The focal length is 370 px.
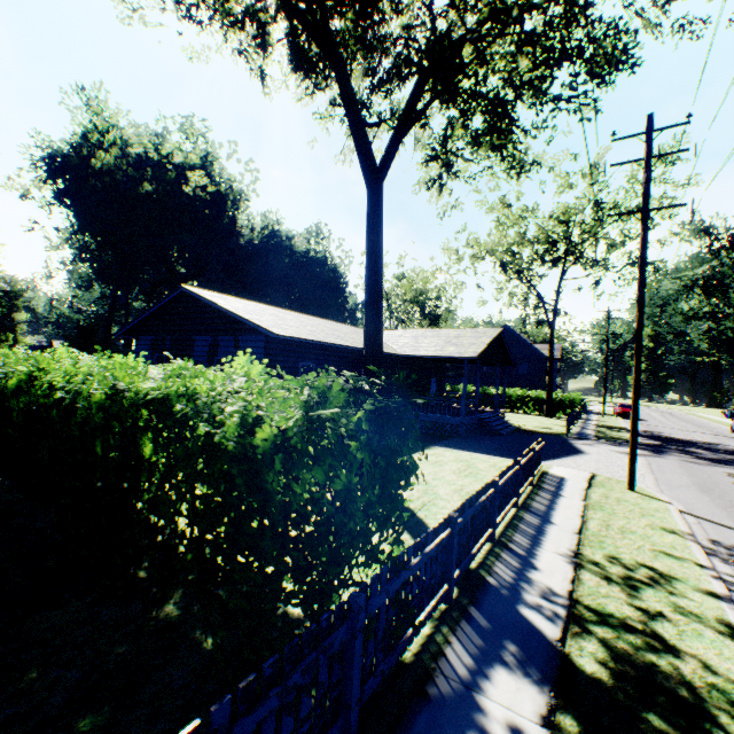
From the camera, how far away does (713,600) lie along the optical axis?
18.6 feet

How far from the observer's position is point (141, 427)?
6922 mm

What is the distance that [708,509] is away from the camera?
1040 cm

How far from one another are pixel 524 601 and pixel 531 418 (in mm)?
31831

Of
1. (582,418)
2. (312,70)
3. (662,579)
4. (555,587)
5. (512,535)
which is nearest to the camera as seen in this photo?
(555,587)

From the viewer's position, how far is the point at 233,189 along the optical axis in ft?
151

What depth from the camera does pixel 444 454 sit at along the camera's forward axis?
1558 centimetres

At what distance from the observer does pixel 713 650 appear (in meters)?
4.55

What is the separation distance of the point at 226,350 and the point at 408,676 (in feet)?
46.4

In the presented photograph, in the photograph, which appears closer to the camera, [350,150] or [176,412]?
[176,412]

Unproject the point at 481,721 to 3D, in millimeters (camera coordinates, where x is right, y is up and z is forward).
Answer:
(1062, -3302, 3414)

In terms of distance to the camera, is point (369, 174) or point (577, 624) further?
point (369, 174)

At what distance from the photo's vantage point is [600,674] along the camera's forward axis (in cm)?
405

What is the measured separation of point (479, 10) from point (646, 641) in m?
17.5

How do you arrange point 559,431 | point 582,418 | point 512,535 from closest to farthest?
1. point 512,535
2. point 559,431
3. point 582,418

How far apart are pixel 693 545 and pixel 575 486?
12.8ft

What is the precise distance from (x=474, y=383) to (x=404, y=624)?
52.4 meters

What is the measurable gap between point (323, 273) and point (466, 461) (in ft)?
151

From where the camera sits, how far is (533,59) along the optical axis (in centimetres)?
1117

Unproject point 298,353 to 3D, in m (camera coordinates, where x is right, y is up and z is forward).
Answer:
(-3.02, 0.58, 16.22)

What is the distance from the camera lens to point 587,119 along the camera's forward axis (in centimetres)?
1112

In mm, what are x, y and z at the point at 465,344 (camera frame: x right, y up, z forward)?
(5845, 1333, 21875)

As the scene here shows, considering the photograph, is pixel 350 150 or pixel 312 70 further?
pixel 350 150
